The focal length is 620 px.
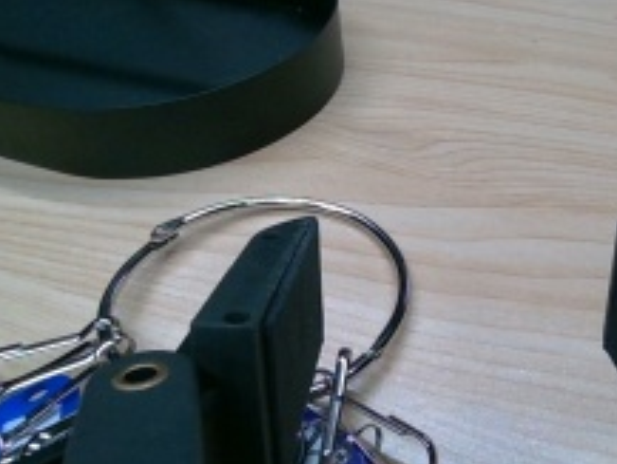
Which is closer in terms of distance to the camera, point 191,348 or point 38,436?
point 191,348

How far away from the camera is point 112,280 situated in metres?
0.190

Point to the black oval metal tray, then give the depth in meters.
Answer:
(98, 75), 0.301 meters

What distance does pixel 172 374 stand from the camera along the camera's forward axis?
74mm

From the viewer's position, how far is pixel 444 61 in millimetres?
281

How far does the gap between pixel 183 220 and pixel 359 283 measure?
0.203ft

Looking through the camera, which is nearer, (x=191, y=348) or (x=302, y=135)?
(x=191, y=348)

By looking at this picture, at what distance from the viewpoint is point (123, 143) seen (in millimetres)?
231

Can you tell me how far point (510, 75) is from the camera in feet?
0.875

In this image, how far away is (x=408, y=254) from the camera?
0.640 ft

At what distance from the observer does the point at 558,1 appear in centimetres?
31.5

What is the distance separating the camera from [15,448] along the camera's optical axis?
151 millimetres

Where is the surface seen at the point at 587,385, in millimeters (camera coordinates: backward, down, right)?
(-151, 40, 73)

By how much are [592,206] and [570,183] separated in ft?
0.046

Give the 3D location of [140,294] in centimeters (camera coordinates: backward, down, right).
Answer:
(-19.8, 1.9, -4.9)

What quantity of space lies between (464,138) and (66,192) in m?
0.149

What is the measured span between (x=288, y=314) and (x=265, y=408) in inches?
0.54

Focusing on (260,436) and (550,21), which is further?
(550,21)
